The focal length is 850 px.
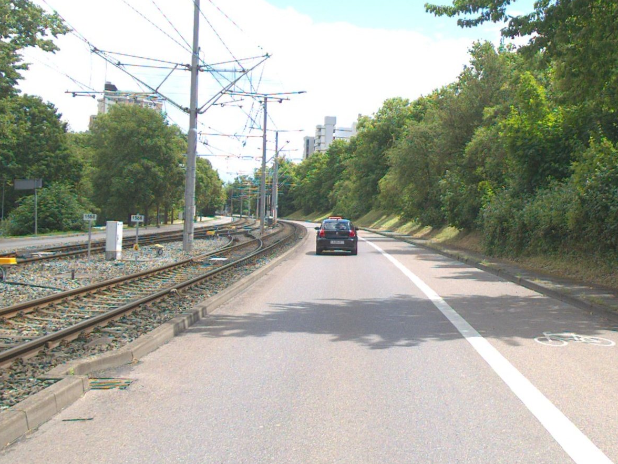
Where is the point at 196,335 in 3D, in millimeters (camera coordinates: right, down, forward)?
(-1435, 1265, 11160)

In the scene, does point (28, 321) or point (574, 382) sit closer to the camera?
point (574, 382)

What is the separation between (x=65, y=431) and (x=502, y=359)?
16.0 ft

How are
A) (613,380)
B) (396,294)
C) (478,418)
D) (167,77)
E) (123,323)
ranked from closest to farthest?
(478,418)
(613,380)
(123,323)
(396,294)
(167,77)

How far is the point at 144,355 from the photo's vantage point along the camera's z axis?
30.4 feet

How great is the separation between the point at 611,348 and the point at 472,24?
826 cm

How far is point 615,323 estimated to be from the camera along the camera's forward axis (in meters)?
12.3

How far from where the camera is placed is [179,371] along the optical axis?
861cm

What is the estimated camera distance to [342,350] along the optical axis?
9.92 metres

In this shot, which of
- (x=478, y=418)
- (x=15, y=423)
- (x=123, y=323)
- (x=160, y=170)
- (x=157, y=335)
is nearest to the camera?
(x=15, y=423)

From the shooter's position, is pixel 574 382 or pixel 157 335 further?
pixel 157 335

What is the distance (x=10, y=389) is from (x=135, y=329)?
406 centimetres

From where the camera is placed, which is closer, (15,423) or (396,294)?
(15,423)

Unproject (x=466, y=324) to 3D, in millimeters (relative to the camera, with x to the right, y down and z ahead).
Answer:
(2317, 1294, 12349)

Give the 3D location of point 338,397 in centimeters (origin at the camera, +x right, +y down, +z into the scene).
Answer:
(25, 135, 731)

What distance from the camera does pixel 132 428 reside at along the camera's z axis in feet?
20.6

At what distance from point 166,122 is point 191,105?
151 feet

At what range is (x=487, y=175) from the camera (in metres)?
40.7

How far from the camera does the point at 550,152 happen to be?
95.8ft

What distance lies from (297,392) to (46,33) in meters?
34.8

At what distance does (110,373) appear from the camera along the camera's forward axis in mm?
8506

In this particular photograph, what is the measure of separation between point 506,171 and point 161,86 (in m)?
14.6

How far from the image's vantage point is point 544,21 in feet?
50.1
